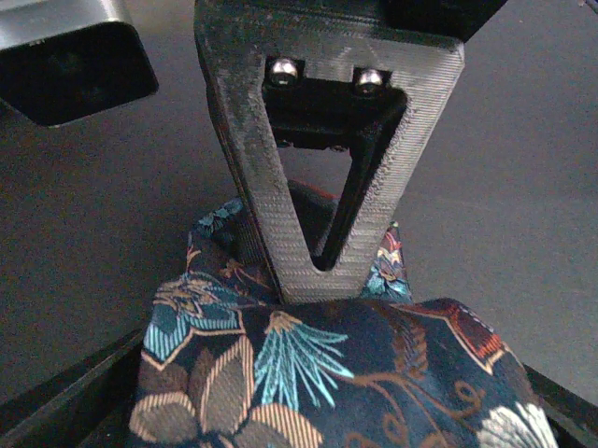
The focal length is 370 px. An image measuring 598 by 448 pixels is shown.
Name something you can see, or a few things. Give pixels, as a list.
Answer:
- dark navy floral tie (318, 373)

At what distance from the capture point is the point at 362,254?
9.7 cm

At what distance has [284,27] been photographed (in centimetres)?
8.1

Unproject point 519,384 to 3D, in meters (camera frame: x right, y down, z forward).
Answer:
(0.040, 0.028, 0.066)

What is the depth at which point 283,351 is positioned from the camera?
0.226 feet

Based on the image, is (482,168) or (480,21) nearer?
(480,21)

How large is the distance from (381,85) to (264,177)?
37 millimetres

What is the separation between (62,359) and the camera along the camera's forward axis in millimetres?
113

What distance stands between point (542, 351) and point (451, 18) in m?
0.113

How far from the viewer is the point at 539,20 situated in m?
0.356

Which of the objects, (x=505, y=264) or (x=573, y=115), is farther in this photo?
(x=573, y=115)

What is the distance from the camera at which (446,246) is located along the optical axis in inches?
6.08

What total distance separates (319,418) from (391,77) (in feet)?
0.252

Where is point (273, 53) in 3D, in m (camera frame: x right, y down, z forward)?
(-0.006, -0.039, 0.082)

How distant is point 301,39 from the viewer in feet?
0.270

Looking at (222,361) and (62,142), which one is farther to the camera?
(62,142)

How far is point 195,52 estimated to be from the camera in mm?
256
